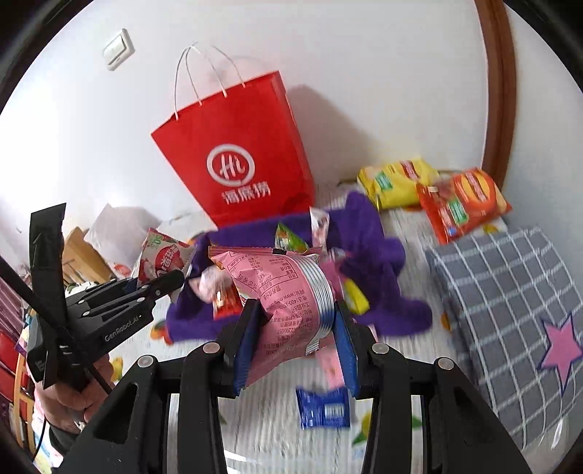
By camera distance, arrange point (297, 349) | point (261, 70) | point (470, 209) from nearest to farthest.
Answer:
point (297, 349) → point (470, 209) → point (261, 70)

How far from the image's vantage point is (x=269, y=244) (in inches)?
16.33

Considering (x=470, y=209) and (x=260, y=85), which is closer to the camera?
(x=260, y=85)

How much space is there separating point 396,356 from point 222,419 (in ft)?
0.90

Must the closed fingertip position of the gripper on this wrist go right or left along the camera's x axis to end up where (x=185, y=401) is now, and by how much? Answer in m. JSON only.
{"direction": "left", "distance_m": 0.033}

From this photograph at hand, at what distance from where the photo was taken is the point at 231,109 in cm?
27.1

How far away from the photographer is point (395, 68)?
29.5 centimetres

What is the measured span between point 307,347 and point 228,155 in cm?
32.6

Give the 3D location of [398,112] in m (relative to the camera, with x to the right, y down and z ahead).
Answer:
(0.211, -0.284, 0.368)

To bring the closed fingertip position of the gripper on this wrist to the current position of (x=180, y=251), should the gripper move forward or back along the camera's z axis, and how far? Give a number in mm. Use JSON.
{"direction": "forward", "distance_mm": 84}

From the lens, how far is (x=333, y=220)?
38.7cm

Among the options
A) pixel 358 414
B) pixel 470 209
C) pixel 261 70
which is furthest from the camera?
pixel 261 70

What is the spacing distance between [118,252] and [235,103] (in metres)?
0.57

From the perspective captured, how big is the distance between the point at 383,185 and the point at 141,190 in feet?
2.12

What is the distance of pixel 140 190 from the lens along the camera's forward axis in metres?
0.54

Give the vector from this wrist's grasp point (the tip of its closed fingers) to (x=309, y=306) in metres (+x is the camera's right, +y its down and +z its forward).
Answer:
(0.005, -0.009, -0.023)

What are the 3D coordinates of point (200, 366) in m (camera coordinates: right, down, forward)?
(-0.032, 0.040, 0.064)

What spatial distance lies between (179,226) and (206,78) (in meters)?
0.40

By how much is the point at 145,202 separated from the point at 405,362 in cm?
74.1

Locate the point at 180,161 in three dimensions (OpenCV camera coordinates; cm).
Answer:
(-20.6, -15.6, 33.9)

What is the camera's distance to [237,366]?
0.236 feet

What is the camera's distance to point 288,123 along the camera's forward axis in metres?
0.31

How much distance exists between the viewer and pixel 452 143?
0.40 meters

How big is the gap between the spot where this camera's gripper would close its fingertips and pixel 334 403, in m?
0.16

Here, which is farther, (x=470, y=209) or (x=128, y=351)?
(x=128, y=351)

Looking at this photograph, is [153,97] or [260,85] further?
[153,97]

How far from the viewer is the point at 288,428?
0.20 meters
